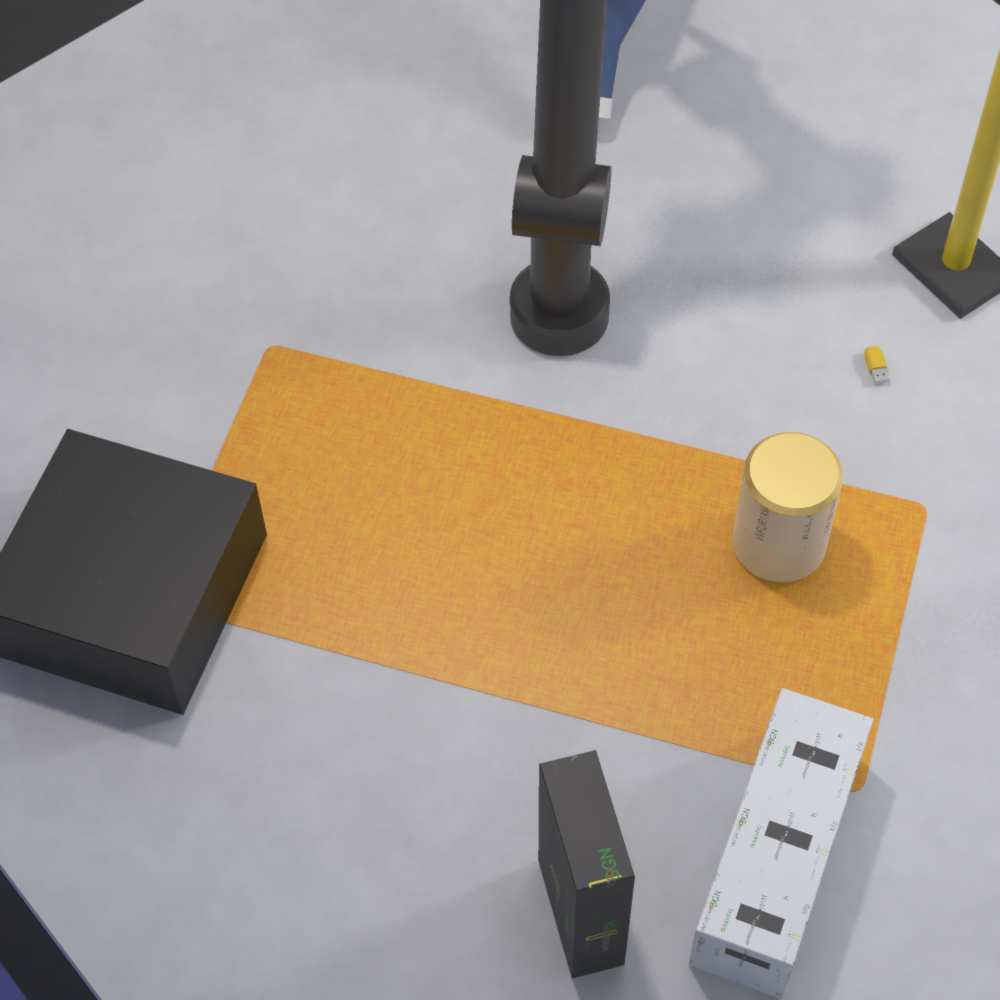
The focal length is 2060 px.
Q1. Which is nearer in depth, the can seen at (786, 506) or the point at (141, 262)?
A1. can seen at (786, 506)

Q2. How far away does the box seen at (780, 843) sit from the point where this was shot in meters?
A2. 1.43

Q3. What is the depth separation between the point at (22, 637) and the point at (445, 97), the farther of the two in meters?
A3. 0.35

Q4. Check: the point at (819, 824) nearer than 2 meters to camera?
A4. Yep

Q5. In this picture, how far from the camera is the point at (230, 556) in meters?
A5. 1.57

Q6. Tell me the distance from the camera to the point at (537, 248). Measure in meters.
A6. 1.65

Q7. Where along the depth axis is the point at (814, 360), counting from the camera in meters?
A7. 1.73

